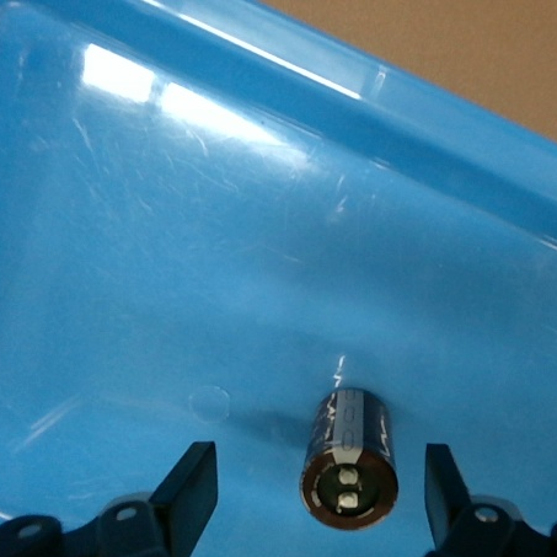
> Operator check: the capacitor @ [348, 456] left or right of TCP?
Right.
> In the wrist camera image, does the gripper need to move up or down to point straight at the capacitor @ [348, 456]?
Up.
